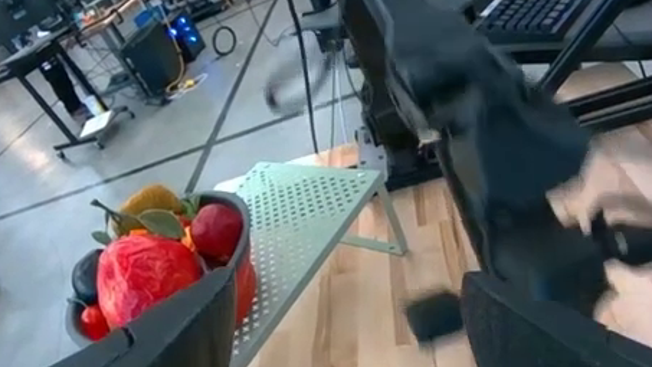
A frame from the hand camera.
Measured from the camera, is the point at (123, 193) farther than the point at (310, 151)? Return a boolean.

true

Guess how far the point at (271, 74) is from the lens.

The photo places the point at (271, 74) at a depth of 12.8 feet.

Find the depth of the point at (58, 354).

In camera coordinates, the point at (58, 354) has a depth of 7.1 feet.

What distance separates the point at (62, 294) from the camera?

In this image, the depth of the point at (62, 294) is roughly 8.3 feet.

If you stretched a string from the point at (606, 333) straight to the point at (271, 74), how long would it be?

A straight line from the point at (606, 333) to the point at (271, 74) would be 13.1 feet long.

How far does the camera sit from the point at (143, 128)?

The photo places the point at (143, 128) at a depth of 13.3 feet.

